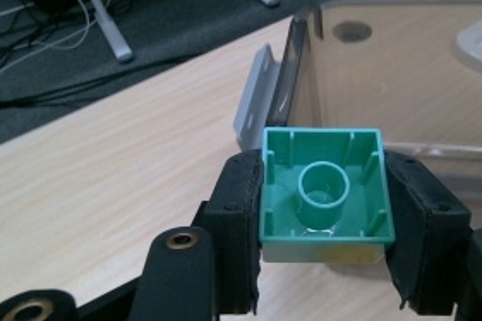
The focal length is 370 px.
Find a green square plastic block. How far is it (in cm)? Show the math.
Location: (326, 222)
Endpoints: (326, 129), (326, 261)
Apparent span = 261 - 129 = 132 px
Physical span ~ 3.8 cm
Depth = focal length * physical span / apparent span = 370 * 3.8 / 132 = 10.7 cm
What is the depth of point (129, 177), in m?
0.335
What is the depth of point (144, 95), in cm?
41.2
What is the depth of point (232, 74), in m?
0.423
